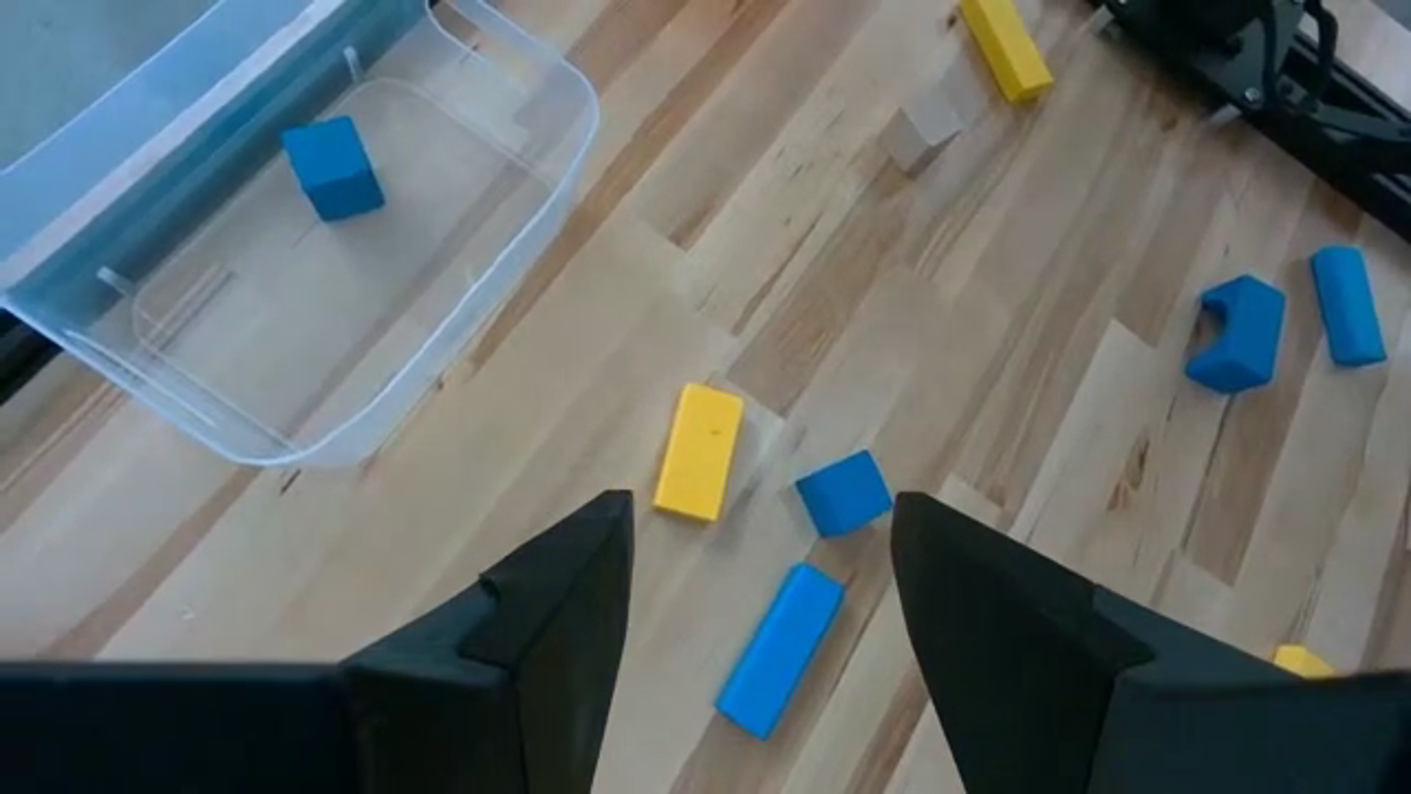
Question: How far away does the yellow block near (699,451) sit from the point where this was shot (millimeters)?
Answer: I'd estimate 332 mm.

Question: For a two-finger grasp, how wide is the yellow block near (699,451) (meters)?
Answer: Around 0.032 m, I'd say.

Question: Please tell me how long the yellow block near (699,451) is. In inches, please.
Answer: It's 2.4 in long.

